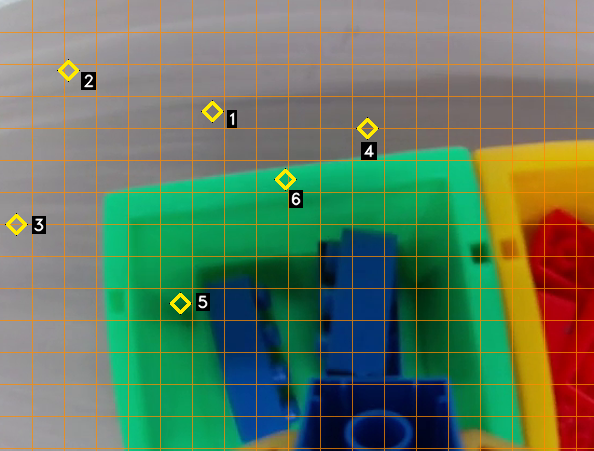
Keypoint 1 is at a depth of 23.2 centimetres.
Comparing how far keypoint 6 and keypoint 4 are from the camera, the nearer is keypoint 6.
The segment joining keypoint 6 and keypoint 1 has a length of 11.5 centimetres.
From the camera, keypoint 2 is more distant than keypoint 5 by 7.6 centimetres.
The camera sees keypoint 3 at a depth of 22.1 centimetres.
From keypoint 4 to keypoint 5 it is 12.5 centimetres.
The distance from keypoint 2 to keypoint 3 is 10.2 centimetres.
